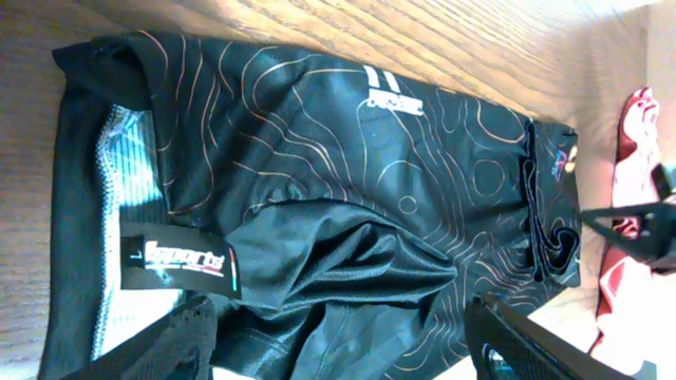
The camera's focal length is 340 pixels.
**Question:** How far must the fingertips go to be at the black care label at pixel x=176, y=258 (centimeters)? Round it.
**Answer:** around 7 centimeters

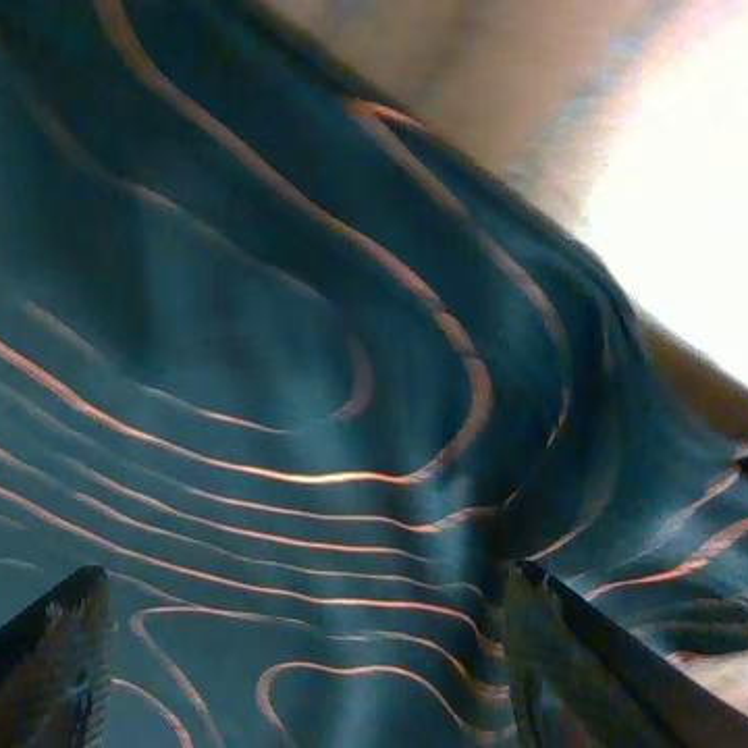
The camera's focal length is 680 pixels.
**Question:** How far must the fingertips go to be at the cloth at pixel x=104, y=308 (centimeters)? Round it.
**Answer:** around 6 centimeters

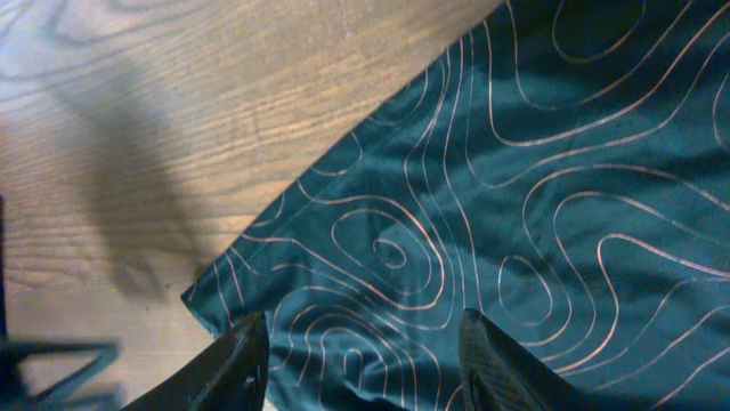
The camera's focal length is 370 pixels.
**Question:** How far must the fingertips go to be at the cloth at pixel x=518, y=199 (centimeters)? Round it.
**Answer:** around 16 centimeters

